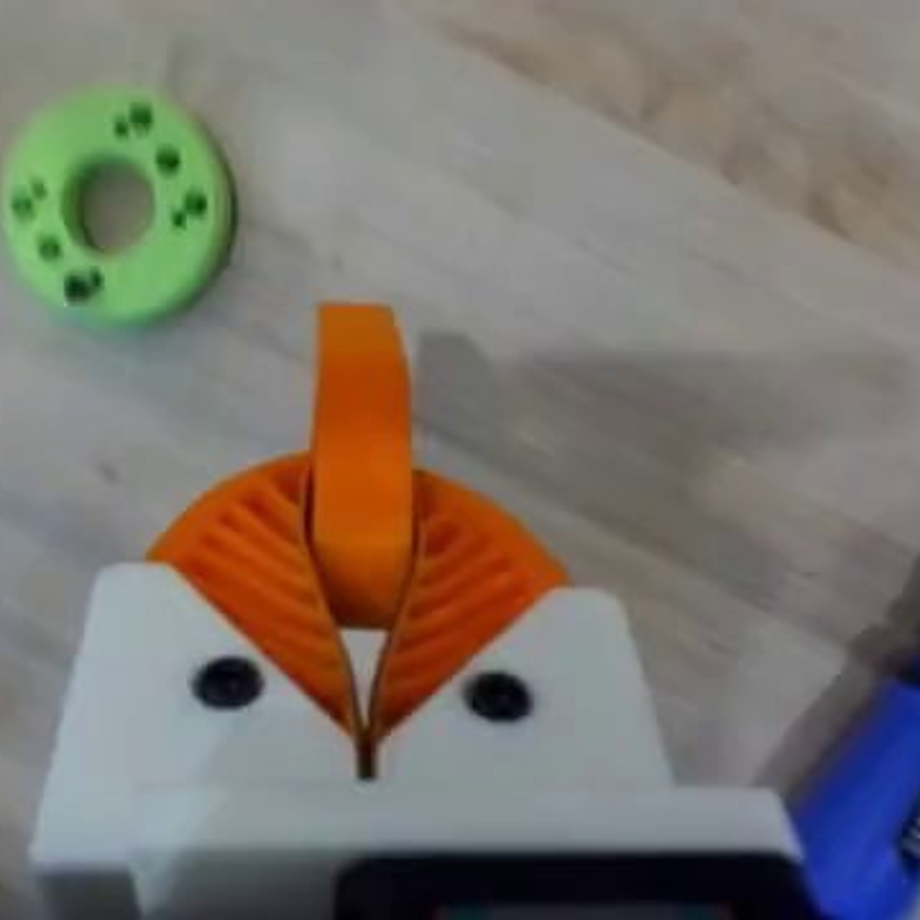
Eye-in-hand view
Operator: The green disc at pixel column 116, row 126 less wide than 0.2m? True or false?
Robot: true
Operator: please estimate depth for the green disc at pixel column 116, row 126
Report lengths in meters. Roughly is fine.
Robot: ~0.36m
